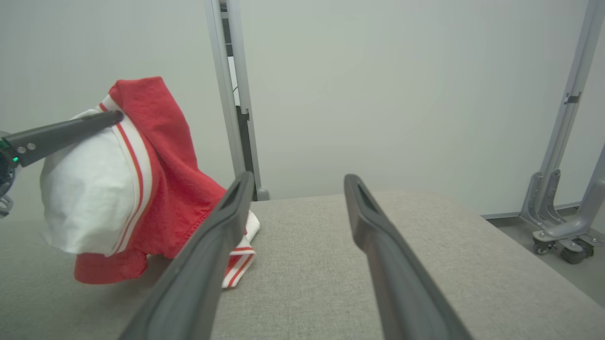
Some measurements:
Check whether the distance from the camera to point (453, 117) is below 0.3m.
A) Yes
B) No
B)
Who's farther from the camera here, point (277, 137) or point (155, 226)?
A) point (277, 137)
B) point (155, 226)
A)
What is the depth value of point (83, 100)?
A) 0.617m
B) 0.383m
A)
